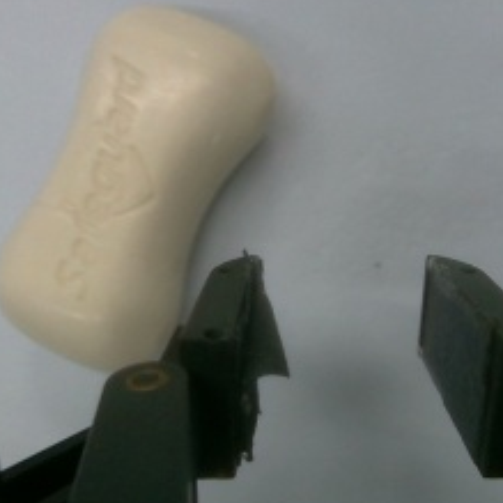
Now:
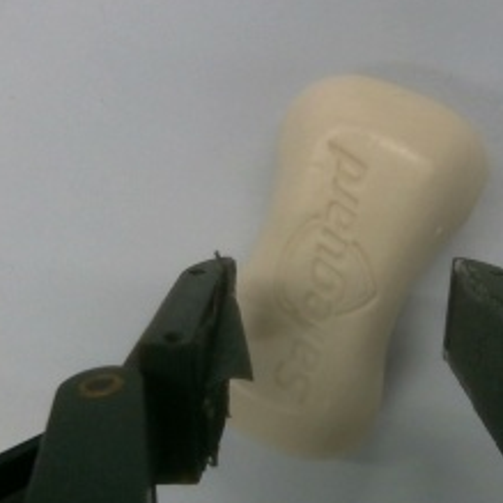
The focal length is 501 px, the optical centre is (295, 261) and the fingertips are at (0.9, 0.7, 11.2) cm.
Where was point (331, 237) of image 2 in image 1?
[111, 142]
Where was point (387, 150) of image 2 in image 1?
[164, 61]
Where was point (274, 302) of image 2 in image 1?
[58, 203]
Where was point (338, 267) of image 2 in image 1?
[117, 169]
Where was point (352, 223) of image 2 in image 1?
[130, 129]
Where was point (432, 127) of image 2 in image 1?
[211, 44]
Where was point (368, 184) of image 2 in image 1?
[146, 93]
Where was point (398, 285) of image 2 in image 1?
[176, 190]
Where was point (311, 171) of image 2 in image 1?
[97, 82]
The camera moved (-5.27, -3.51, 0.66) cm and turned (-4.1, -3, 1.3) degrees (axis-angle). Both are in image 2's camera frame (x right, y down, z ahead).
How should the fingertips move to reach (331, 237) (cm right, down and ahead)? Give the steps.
Match in image 1: (111, 142)
Lens distortion: small
Without the rotation = (111, 142) rotated by (4.1, 3, -1.3) degrees = (134, 110)
Parallax in x = 134 − 331 = -197 px
Pixels from centre = 134 − 295 = -161 px
Depth = (focal length × move right − pixels from centre × move ahead) ÷ parallax = (501 × (-5.27) − (-161) × 0.66) ÷ (-197) = (-2640.27 − (-106.26)) ÷ (-197) = -2534.01 ÷ (-197) = 12.9 cm
Right of the camera = (x − centre x) × depth ÷ focal length = (331 − 295) × 12.9 ÷ 501 = 0.9 cm
Down from the camera = (y − centre y) × depth ÷ focal length = (237 − 261) × 12.9 ÷ 501 = -0.6 cm
From the fingertips = (right, down, depth) − fingertips = (0.9, -0.6, 12.9) − (0.9, 0.7, 11.2) = (0.0, -1.3, 1.7) cm
Would closing now pinch that exact spot? no
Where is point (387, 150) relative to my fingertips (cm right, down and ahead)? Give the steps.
Match in image 1: (164, 61)
Lens distortion: small
Without the rotation = (164, 61) rotated by (4.1, 3, -1.3) degrees = (183, 24)
Parallax in x = 183 − 387 = -204 px
Pixels from centre = 183 − 295 = -112 px
Depth = (focal length × move right − pixels from centre × move ahead) ÷ parallax = (501 × (-5.27) − (-112) × 0.66) ÷ (-204) = (-2640.27 − (-73.92)) ÷ (-204) = -2566.35 ÷ (-204) = 12.6 cm
Right of the camera = (x − centre x) × depth ÷ focal length = (387 − 295) × 12.6 ÷ 501 = 2.3 cm
Down from the camera = (y − centre y) × depth ÷ focal length = (150 − 261) × 12.6 ÷ 501 = -2.8 cm
From the fingertips = (right, down, depth) − fingertips = (2.3, -2.8, 12.6) − (0.9, 0.7, 11.2) = (1.4, -3.5, 1.4) cm
Would closing now pinch that exact spot? no
